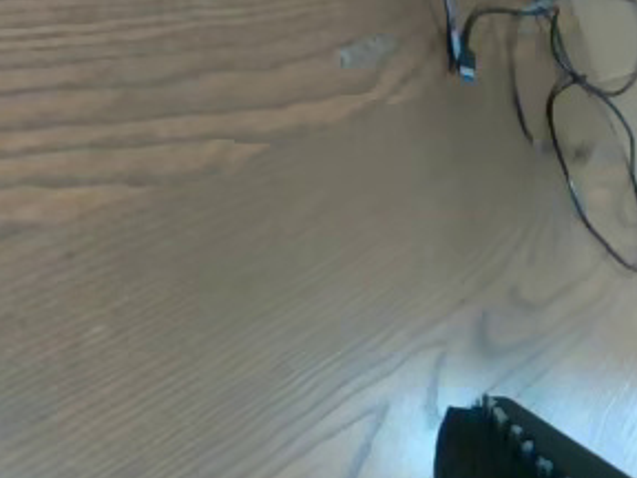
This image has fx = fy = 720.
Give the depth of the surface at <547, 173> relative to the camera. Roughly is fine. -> 77 cm.
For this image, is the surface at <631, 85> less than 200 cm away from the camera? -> Yep.
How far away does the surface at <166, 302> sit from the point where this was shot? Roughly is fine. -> 36 cm.
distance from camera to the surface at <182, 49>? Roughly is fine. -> 39 cm.
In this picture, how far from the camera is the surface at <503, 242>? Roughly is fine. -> 66 cm.
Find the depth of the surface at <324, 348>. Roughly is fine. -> 45 cm.
